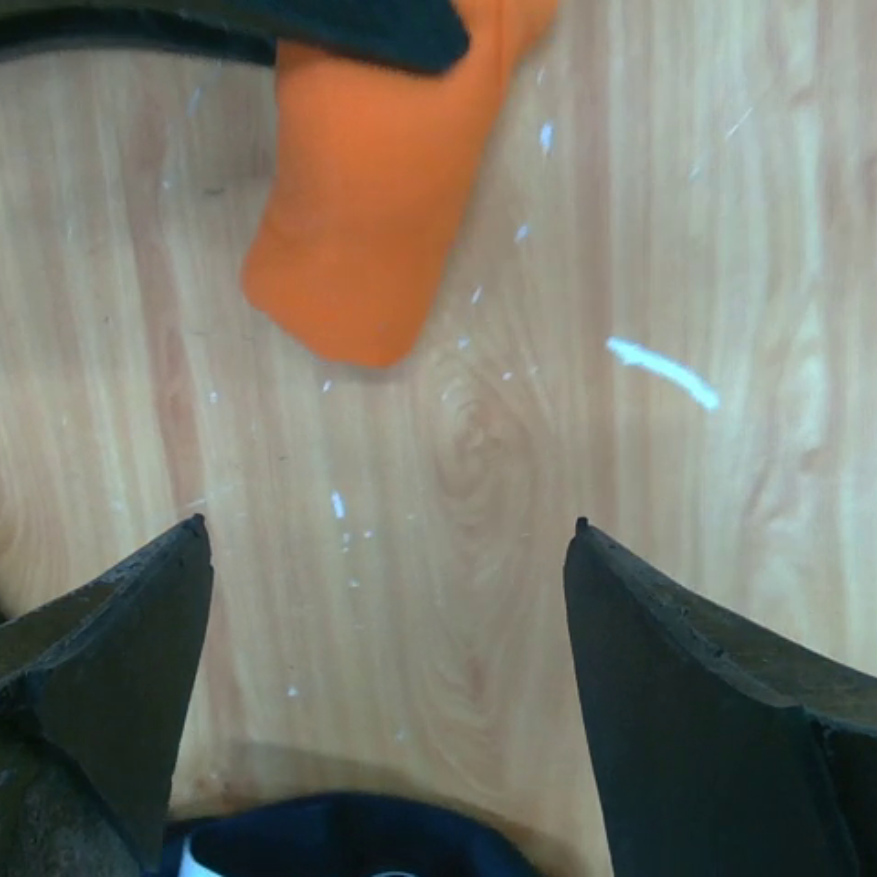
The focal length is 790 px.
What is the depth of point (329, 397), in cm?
24.8
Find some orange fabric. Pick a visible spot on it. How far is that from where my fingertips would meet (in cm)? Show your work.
Where the fingertips would meet: pixel (388, 539), depth ≈ 14.9 cm
Orange fabric: pixel (384, 128), depth ≈ 18.4 cm
Forward = object depth − fingertip depth = 18.4 − 14.9 = 3.5 cm
Right of the fingertips ≈ -0.1 cm
Down from the fingertips ≈ -9.2 cm
Distance = √(forward² + right² + down²) = √(3.5² + (-0.1)² + (-9.2)²) = 9.8 cm
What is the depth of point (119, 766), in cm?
9.7
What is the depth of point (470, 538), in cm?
24.3
